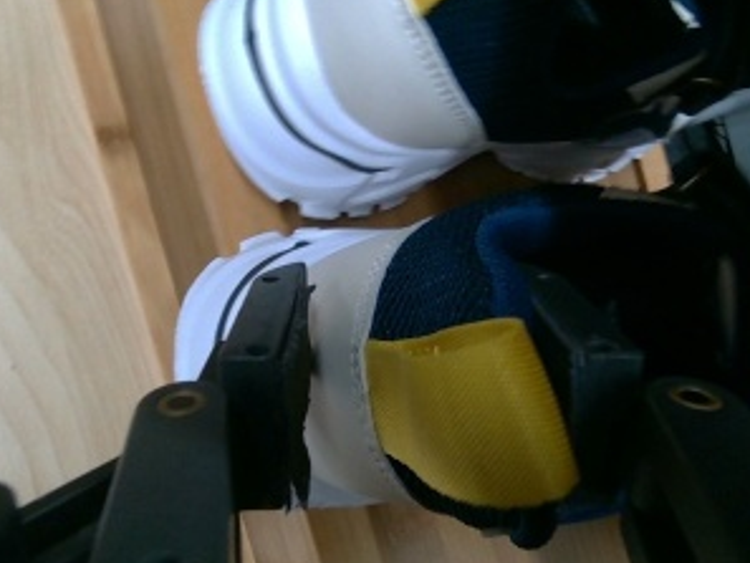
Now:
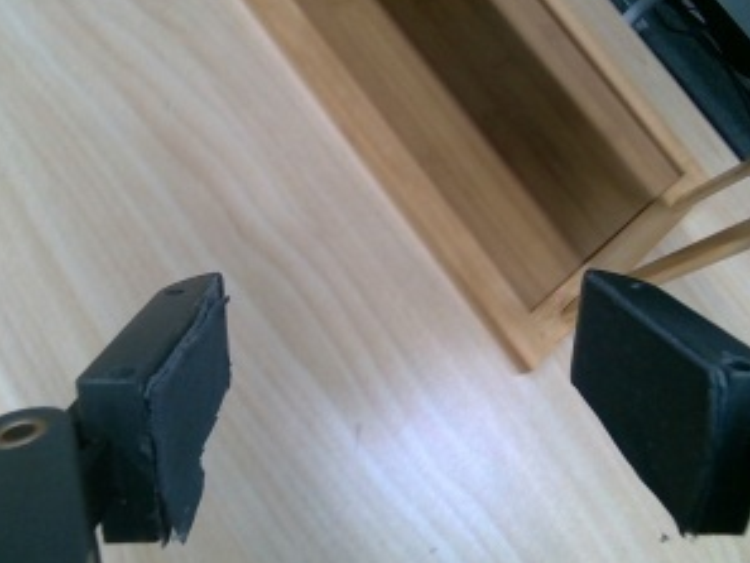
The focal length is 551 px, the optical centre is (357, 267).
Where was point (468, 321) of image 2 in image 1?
out of view
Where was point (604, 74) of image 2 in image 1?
hidden
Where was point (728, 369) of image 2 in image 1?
on the gripper
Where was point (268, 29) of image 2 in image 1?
[140, 293]
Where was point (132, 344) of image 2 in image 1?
on the gripper
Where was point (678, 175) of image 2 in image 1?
hidden
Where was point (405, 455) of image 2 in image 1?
out of view
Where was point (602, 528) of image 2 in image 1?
out of view
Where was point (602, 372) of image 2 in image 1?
on the gripper
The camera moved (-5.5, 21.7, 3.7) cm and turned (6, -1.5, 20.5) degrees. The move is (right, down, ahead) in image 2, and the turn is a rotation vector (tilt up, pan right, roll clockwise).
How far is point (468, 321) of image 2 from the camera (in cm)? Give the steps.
Match in image 1: out of view, so can't triangulate
Estimated depth: about 26.6 cm
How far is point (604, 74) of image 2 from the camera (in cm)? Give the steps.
Match in image 1: hidden, so can't triangulate
Estimated depth: about 38.0 cm
